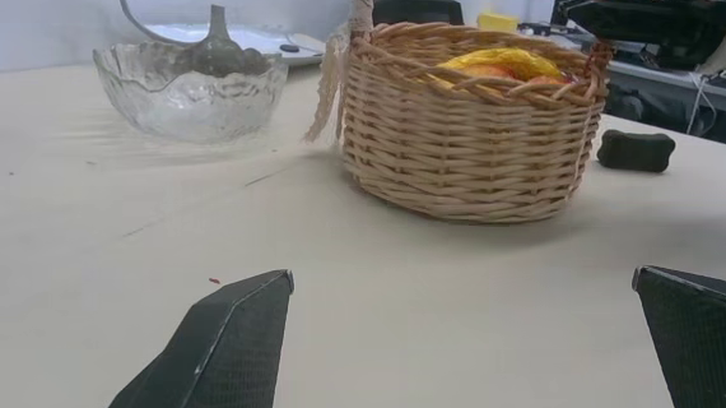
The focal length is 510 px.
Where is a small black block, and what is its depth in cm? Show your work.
Position in the image: (633, 151)
Edge pixels: (634, 172), (636, 133)
Span in the image = sqrt((636 - 634)**2 + (172 - 133)**2) = 39 px
Real span ~ 3.9 cm
Depth = focal length * real span / span in the image = 510 * 3.9 / 39 = 51.0 cm
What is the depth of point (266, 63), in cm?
47.9
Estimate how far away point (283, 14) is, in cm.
80.9
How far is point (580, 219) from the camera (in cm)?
39.0
